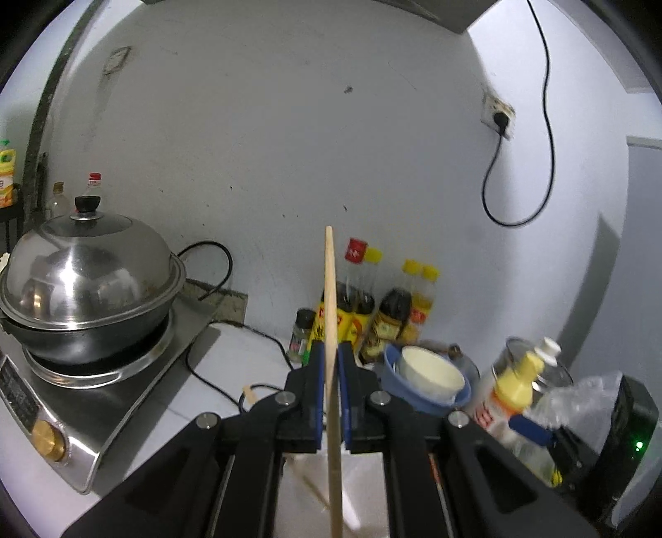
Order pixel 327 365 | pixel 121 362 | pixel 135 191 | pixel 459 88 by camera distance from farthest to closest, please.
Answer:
pixel 135 191
pixel 459 88
pixel 121 362
pixel 327 365

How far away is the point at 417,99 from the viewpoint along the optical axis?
1.292 feet

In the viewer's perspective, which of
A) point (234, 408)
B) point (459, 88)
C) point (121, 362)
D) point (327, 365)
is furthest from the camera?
point (459, 88)

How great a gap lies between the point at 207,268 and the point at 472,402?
0.59 meters

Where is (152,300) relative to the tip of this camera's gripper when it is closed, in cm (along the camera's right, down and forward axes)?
(-20.4, -1.3, 11.5)

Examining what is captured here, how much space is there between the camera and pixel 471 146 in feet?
1.38

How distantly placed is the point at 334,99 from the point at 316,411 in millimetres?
513

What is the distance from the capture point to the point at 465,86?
0.37 meters

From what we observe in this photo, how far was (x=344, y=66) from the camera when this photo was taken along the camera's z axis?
1.219 ft

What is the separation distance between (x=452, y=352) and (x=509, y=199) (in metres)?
0.38

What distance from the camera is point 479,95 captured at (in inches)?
14.83

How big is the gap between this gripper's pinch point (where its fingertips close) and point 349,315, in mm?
280

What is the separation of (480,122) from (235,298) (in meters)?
0.67

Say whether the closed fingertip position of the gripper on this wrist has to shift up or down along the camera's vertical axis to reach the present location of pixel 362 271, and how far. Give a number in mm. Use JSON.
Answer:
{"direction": "up", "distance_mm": 54}

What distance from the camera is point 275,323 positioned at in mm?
556

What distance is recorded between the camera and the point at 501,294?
531 millimetres

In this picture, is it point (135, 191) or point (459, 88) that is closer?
point (459, 88)

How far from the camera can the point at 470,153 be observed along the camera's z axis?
1.404ft

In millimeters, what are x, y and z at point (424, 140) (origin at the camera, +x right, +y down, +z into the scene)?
(193, -283, 425)

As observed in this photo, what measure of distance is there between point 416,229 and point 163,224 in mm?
553

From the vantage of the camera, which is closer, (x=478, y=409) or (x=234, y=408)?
(x=478, y=409)

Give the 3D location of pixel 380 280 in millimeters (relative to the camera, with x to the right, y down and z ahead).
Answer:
(110, -4, 522)

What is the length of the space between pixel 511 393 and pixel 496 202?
17.26 inches

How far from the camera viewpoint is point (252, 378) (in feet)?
1.35

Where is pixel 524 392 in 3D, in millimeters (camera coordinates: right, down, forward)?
(212, 119, 193)

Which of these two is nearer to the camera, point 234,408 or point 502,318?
point 234,408

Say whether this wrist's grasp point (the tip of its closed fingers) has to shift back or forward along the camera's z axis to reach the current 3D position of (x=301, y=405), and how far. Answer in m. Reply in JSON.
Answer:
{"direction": "back", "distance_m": 0.051}
